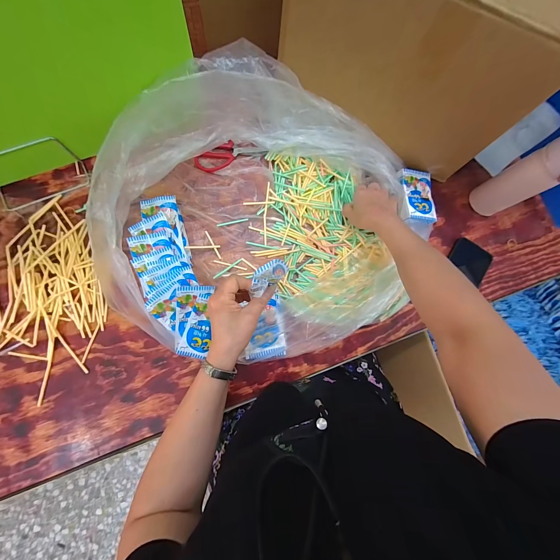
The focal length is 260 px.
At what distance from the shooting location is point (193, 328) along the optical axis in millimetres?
436

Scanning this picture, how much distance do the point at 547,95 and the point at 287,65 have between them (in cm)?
37.0

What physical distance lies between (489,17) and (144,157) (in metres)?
0.49

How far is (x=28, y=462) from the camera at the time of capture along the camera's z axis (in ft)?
1.36

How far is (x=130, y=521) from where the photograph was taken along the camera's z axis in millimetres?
292

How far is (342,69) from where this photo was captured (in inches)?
15.96

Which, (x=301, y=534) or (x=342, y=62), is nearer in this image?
(x=301, y=534)

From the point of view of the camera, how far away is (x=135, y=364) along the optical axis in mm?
450

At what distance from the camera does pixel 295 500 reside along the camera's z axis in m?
0.20

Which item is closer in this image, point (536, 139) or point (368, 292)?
point (368, 292)

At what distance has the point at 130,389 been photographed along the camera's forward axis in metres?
0.45

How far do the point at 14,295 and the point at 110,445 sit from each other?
0.980ft

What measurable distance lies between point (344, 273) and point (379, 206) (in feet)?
0.44

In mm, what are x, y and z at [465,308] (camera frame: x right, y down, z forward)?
(211, 33, 299)

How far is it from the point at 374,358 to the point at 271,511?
40.2 centimetres

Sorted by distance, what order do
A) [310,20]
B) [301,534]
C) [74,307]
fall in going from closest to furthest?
1. [301,534]
2. [310,20]
3. [74,307]

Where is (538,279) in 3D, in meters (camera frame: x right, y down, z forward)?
(0.543, 0.000, 0.552)

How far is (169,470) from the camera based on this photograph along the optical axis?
0.31m

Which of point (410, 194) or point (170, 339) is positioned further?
point (410, 194)

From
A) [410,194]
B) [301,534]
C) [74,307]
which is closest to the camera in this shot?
[301,534]

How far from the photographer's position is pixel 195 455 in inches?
12.67

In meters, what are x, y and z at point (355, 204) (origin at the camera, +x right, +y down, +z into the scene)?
(0.132, -0.131, 0.458)

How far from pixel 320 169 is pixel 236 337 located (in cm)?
36.8
